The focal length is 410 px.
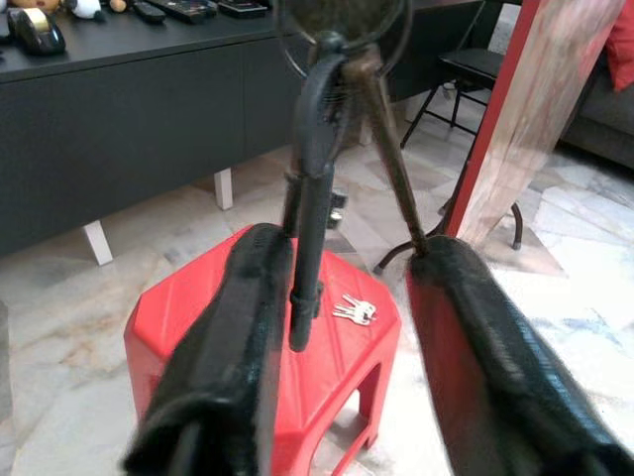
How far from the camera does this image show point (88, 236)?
1025 mm

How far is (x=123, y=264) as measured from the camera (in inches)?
43.92

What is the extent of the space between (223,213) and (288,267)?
1.264 metres

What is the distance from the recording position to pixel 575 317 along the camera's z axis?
114.2 centimetres

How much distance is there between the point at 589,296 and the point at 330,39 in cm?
141.9

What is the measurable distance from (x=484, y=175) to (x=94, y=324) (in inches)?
36.42

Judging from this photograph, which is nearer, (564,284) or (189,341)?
(189,341)

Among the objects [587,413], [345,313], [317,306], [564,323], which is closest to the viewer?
[587,413]

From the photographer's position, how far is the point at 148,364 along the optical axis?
0.489 m

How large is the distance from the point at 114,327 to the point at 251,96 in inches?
26.31

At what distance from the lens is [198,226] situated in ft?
4.133

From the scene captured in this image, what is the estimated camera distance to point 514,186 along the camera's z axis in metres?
0.978

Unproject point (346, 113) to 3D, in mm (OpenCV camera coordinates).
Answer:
(6, -27, 87)

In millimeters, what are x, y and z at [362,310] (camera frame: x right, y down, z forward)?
(53, 92, 506)

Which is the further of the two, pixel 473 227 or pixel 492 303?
pixel 473 227

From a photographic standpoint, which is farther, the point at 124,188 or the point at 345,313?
the point at 124,188

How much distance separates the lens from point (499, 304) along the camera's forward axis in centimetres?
6.9

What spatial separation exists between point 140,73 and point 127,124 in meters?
0.108

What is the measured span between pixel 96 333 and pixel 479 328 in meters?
1.066

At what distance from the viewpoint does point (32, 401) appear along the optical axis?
2.703 feet

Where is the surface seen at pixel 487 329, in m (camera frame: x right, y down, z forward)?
(0.027, 0.015, 0.064)

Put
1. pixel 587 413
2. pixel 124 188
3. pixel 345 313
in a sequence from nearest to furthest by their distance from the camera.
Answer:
pixel 587 413, pixel 345 313, pixel 124 188

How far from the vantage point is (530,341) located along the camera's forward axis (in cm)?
6.2
